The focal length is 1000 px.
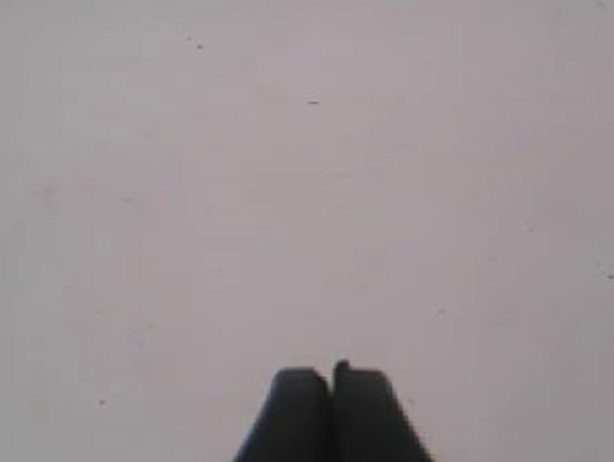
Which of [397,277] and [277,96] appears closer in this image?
[397,277]

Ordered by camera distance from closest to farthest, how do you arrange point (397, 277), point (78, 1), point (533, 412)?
point (533, 412) → point (397, 277) → point (78, 1)

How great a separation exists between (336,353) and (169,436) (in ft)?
0.17

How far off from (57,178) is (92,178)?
0.039ft

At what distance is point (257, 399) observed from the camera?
277mm

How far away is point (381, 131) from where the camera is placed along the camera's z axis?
35.2 centimetres

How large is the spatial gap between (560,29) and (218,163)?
15.0cm

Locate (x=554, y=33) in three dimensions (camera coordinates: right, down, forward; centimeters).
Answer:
(9.7, -7.8, 39.0)

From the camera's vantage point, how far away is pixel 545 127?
13.84 inches

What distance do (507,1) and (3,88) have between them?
0.666 ft

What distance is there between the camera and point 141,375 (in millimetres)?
284

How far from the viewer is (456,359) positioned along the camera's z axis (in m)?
0.28

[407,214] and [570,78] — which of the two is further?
[570,78]

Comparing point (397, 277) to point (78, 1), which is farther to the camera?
point (78, 1)

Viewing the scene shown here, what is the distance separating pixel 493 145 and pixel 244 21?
119 millimetres

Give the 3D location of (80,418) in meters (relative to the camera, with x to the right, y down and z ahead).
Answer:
(-0.061, 0.050, 0.276)

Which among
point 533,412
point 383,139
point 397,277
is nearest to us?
point 533,412

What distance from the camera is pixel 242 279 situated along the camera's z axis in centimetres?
30.7

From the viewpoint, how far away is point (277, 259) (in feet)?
1.02

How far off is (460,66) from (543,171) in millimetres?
63

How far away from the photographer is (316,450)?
0.10 m

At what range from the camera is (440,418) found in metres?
0.27

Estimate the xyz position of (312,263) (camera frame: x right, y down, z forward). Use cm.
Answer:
(0.2, 1.0, 31.0)
